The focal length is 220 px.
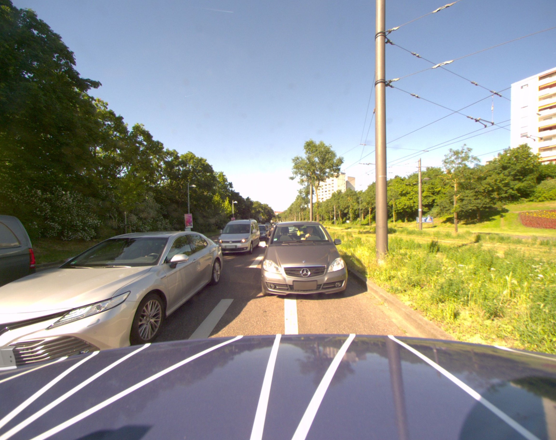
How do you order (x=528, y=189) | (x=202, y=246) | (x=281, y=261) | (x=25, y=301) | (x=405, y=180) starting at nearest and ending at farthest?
(x=25, y=301) → (x=281, y=261) → (x=202, y=246) → (x=528, y=189) → (x=405, y=180)

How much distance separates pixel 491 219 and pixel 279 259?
1750 inches

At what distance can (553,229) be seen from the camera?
2559cm

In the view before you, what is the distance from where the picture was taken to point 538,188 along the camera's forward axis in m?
34.1

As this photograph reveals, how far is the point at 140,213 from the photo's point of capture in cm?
2285

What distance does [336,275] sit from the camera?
437cm

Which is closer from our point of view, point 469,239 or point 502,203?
point 469,239

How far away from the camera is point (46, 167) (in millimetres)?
10057

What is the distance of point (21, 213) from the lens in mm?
12473

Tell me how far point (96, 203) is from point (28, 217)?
495 cm

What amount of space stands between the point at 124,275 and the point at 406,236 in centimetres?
2102

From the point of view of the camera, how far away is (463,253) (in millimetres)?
8345

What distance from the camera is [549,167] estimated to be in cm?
3674

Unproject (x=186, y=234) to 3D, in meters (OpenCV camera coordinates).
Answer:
(-10.37, 1.69, 24.66)

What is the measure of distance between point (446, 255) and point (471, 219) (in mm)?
37423

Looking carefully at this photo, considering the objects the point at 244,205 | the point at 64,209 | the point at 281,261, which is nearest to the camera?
the point at 281,261

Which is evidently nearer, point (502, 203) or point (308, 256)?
point (308, 256)

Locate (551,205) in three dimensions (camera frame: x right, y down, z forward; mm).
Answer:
(40508, -2067, 32319)

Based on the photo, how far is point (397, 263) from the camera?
588cm

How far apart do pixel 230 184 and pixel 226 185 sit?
8.87 feet

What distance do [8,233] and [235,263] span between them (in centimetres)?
644

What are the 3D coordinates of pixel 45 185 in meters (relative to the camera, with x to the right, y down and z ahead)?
(-16.10, -2.40, 15.21)

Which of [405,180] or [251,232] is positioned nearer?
[251,232]
